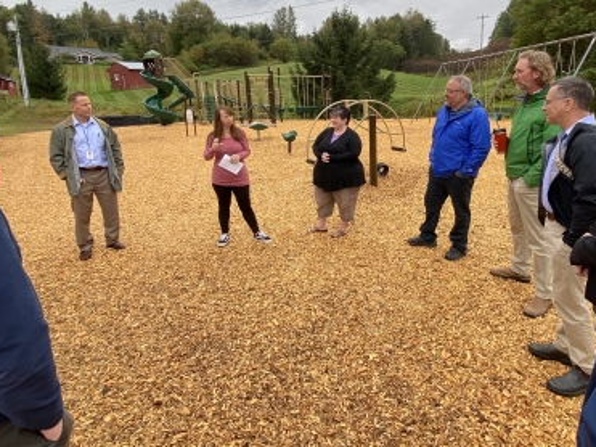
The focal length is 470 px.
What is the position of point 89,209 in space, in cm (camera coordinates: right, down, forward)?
(-228, -15, 543)

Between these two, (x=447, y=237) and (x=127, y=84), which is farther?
(x=127, y=84)

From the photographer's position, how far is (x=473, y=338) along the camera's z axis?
339 centimetres

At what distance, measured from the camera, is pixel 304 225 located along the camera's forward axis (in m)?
6.33

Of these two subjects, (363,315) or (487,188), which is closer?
(363,315)

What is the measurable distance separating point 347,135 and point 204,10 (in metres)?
75.8

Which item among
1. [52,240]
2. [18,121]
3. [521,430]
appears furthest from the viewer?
[18,121]

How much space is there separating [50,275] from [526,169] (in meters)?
4.81

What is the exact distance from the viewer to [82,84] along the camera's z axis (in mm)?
51881

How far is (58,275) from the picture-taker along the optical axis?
17.1 feet

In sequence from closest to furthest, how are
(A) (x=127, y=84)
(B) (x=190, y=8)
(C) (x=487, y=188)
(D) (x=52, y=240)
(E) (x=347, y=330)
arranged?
1. (E) (x=347, y=330)
2. (D) (x=52, y=240)
3. (C) (x=487, y=188)
4. (A) (x=127, y=84)
5. (B) (x=190, y=8)

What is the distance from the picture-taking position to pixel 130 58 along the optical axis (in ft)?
231

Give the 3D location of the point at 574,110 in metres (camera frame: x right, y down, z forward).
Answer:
(1.65, -0.68, 2.69)

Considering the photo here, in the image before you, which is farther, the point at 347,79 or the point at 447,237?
the point at 347,79

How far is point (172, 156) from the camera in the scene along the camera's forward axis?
12.8 meters

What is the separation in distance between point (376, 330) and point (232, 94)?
1959 cm

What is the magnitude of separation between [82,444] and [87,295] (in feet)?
7.22

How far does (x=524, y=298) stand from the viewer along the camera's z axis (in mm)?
3930

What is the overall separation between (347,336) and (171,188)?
645 centimetres

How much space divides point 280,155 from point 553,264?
962 centimetres

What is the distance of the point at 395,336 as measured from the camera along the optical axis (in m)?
3.47

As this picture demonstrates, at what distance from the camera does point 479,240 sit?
5.37 m

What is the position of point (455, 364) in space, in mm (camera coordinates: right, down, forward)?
(1063, 946, 3106)
